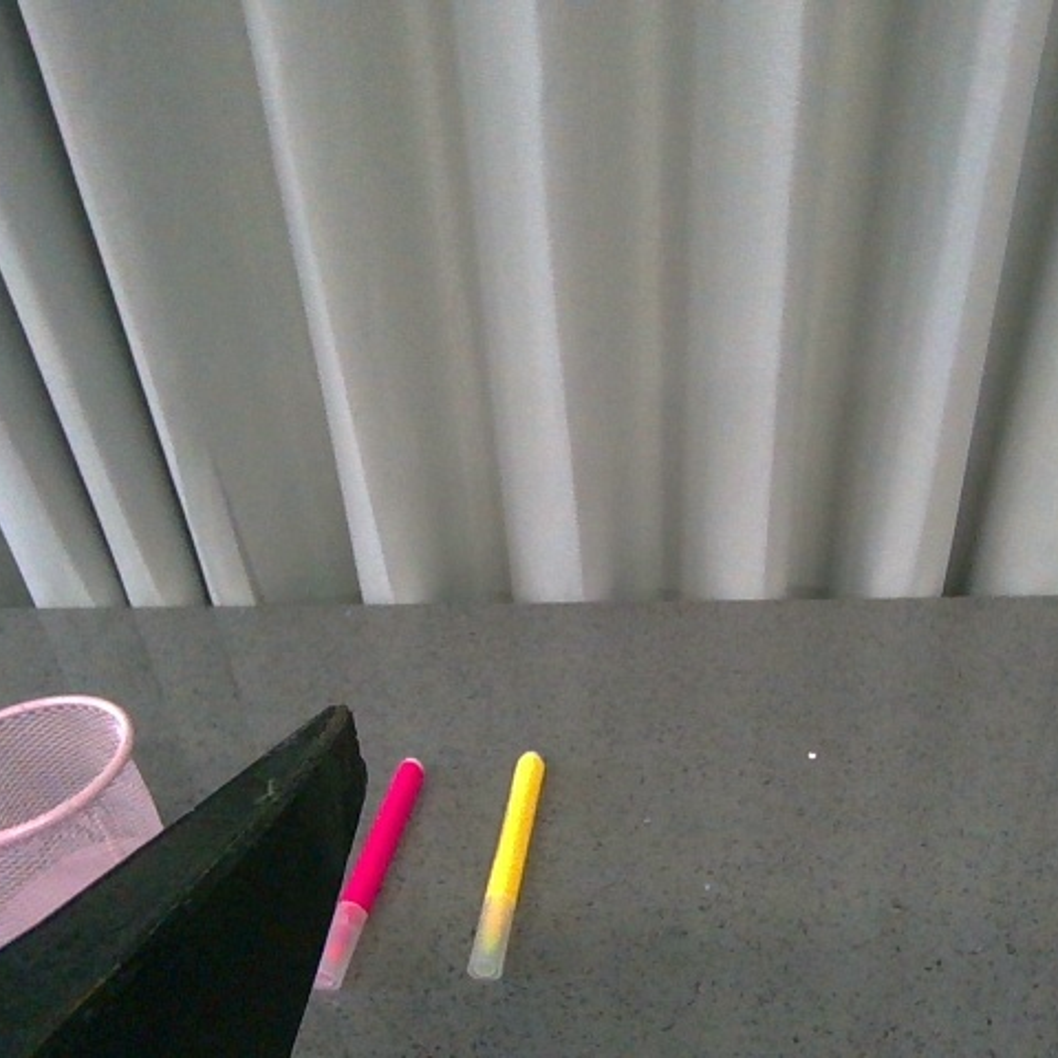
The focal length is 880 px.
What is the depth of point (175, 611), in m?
0.66
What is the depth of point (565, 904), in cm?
42.2
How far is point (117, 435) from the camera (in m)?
0.59
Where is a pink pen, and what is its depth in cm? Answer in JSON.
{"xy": [358, 898], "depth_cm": 41.5}
